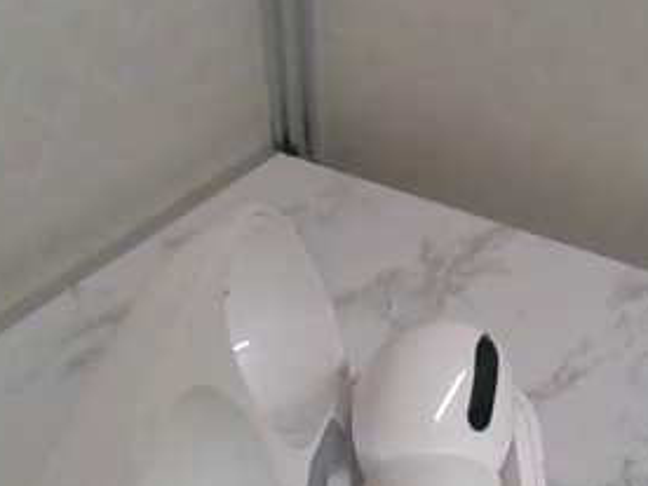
[INFO] depth order the spot at 592,444 vs the spot at 160,3 - farther: the spot at 160,3
[INFO] viewer distance to the spot at 606,444: 20.8 in
[INFO] the spot at 55,3 camera range: 26.1 in
[INFO] the spot at 637,468 camera range: 20.1 in
[INFO] camera depth of the spot at 536,407: 22.0 in
[INFO] camera-to-spot at 609,64 distance: 27.8 in
